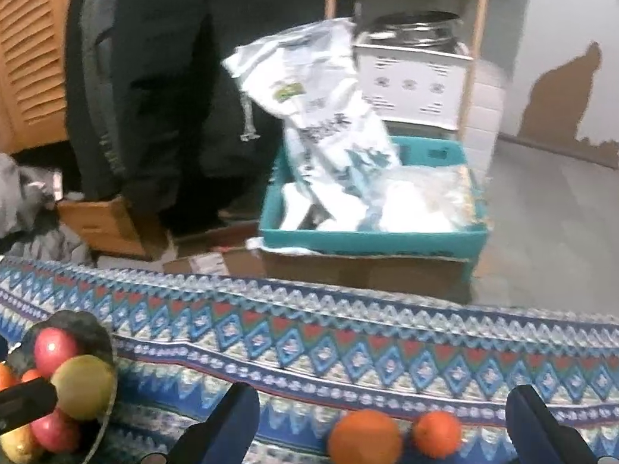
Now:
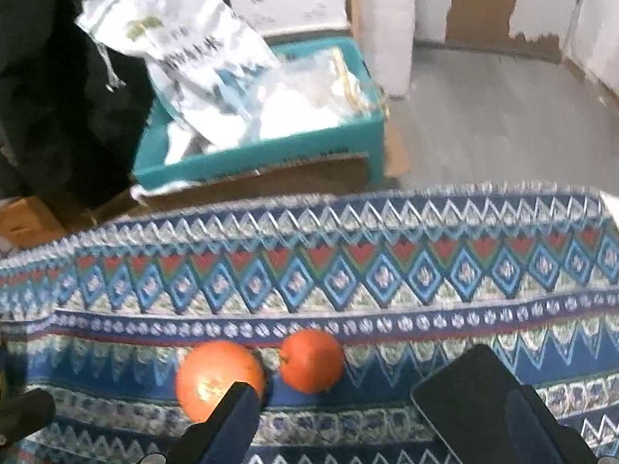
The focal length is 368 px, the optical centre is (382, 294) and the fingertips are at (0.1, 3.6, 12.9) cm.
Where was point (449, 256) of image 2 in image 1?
[538, 366]
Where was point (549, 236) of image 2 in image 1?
[608, 358]
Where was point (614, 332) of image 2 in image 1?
out of view
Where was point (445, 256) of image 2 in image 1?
[535, 366]
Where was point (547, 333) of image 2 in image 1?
[598, 431]
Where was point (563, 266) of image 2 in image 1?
[615, 382]
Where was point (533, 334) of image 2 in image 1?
[588, 431]
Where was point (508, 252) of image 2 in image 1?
[578, 368]
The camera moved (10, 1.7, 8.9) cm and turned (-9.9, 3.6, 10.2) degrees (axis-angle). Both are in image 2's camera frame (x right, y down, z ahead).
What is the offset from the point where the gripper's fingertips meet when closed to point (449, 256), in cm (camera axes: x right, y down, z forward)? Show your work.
In image 1: (538, 366)
Lens distortion: too large to triangulate
Depth by eye: about 31.5 cm
Right of the camera: about 5.9 cm
Down from the camera: about -3.3 cm
From the fingertips = (right, down, depth) - fingertips = (5.9, -3.3, 31.5) - (0.1, 3.6, 12.9) = (5.8, -6.9, 18.6) cm
Between the fingers? no
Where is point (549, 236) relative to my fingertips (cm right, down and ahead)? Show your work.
In image 1: (608, 358)
Lens distortion: too large to triangulate
Depth by eye: about 31.6 cm
Right of the camera: about 15.7 cm
Down from the camera: about -5.4 cm
From the fingertips = (right, down, depth) - fingertips = (15.7, -5.4, 31.6) - (0.1, 3.6, 12.9) = (15.6, -9.0, 18.7) cm
Between the fingers? no
